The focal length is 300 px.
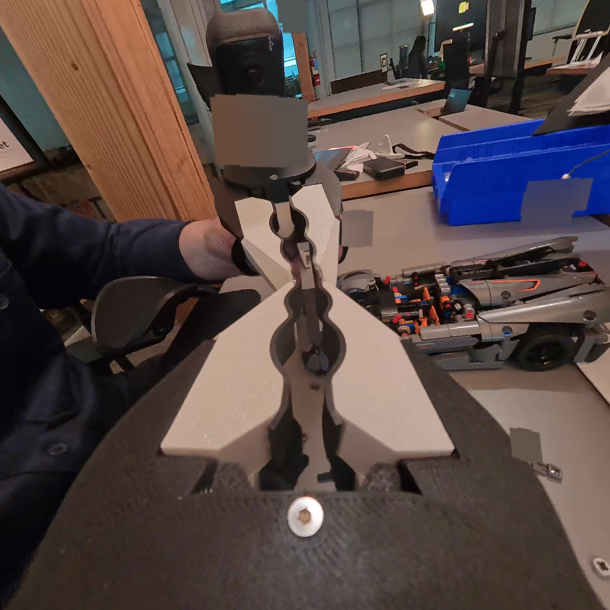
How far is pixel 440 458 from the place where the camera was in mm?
62

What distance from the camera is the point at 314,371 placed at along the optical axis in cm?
31.7

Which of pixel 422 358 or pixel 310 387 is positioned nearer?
pixel 422 358

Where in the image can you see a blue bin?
[530, 174]

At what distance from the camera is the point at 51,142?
258.2cm

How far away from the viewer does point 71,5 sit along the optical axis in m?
0.474

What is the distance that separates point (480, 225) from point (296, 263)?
395 mm

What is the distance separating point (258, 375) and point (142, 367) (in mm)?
505

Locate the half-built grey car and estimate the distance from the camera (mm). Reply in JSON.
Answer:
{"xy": [492, 312], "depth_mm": 256}

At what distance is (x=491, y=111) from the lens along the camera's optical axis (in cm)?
105.4

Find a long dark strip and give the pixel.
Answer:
(309,312)

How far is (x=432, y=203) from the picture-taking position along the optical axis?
60.1 centimetres

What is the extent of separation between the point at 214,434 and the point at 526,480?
6.4 cm

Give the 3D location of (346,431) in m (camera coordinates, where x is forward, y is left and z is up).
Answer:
(0.068, -0.010, -0.029)

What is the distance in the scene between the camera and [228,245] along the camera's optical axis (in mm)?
309

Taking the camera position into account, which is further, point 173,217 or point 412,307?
point 173,217

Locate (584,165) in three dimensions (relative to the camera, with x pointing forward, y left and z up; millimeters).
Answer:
(405, -381, 190)

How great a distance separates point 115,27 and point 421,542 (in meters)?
0.762

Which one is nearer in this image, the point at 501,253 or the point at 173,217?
the point at 501,253

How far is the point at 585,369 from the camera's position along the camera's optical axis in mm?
252
